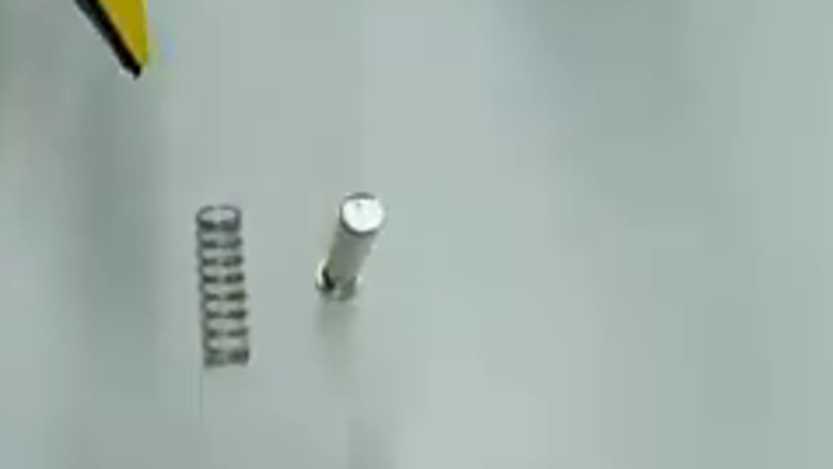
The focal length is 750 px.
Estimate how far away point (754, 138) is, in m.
0.297
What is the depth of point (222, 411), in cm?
23.3
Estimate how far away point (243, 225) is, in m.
0.252
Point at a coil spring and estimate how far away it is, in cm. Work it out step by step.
Location: (225, 313)
Opposite edges: (216, 204), (227, 365)
Size in the image = sqrt((227 - 216)**2 + (365 - 204)**2) = 161 px
Physical size ~ 5.6 cm
Distance = focal length * physical size / size in the image = 750 * 5.6 / 161 = 26.1 cm
